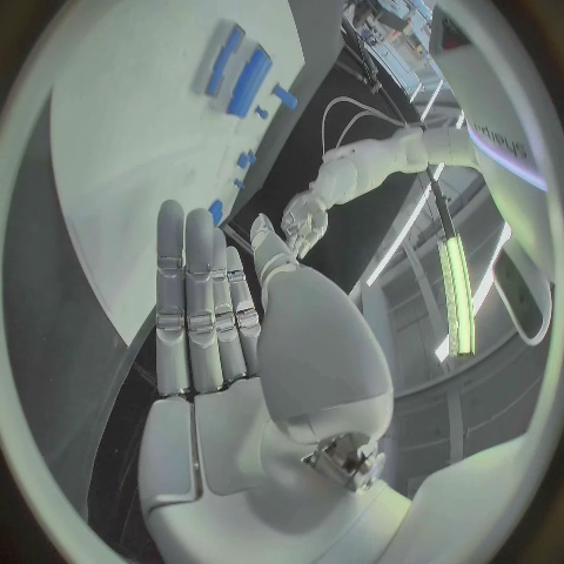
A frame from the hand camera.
point column 364, row 169 depth (from camera) = 0.33 m
point column 154, row 142 depth (from camera) = 0.08 m
farther target (point column 206, row 115, point column 415, row 348) = Point column 415, row 348
point column 234, row 108 depth value = 0.12 m
point column 247, row 141 camera range = 0.24 m
point column 344, row 169 z-depth = 0.32 m
spatial distance point column 206, row 115 to point column 344, row 169 = 0.32 m
